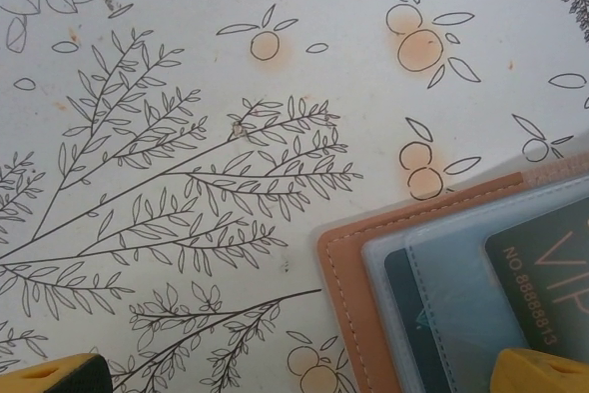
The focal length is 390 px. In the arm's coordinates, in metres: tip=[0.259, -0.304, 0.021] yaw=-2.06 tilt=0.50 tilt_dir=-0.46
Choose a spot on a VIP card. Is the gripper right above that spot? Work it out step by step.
VIP card: at (561, 285)
Spot straight below the gripper: (301, 355)
Gap right in the image: about 0.063 m
Gap up in the image: about 0.019 m
Image right, in the arm's axes = (cos(yaw), sin(yaw)) = (cos(-2.06), sin(-2.06)) = (-0.470, -0.883)
Image up, in the arm's axes = (-sin(yaw), cos(yaw)) = (0.883, -0.470)
Move = gap right * image right + gap up * image up = 0.063 * (-0.470, -0.883) + 0.019 * (0.883, -0.470) = (-0.013, -0.065) m
Goal = tip + move = (0.259, -0.304) + (-0.013, -0.065) = (0.246, -0.369) m
Length of the move = sqrt((-0.013)^2 + (-0.065)^2) = 0.066 m
Lined up (within 0.02 m)? 0.066 >= 0.02, so no
